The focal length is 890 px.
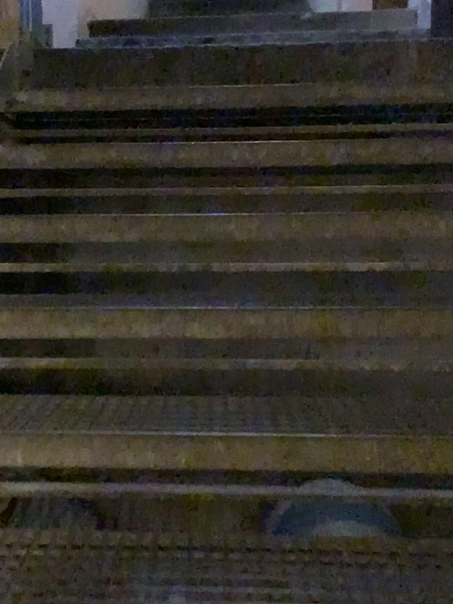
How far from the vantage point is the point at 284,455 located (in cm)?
144

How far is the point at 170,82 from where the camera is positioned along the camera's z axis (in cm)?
285

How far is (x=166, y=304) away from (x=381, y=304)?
0.45 meters

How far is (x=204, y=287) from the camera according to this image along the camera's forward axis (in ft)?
6.31

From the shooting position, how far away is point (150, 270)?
6.36 feet

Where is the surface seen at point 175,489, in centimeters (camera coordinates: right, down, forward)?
(-8, 31, 144)

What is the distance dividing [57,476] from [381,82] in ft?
5.78

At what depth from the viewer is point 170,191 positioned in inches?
84.7

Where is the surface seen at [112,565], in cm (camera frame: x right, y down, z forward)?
(-18, 41, 135)

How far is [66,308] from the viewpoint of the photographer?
172 centimetres

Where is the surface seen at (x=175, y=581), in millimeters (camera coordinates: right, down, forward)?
(-74, 410, 1283)

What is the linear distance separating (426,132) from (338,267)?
617 millimetres

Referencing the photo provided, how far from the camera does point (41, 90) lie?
275 centimetres

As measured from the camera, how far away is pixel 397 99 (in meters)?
2.57

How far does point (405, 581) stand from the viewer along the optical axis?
1302 millimetres
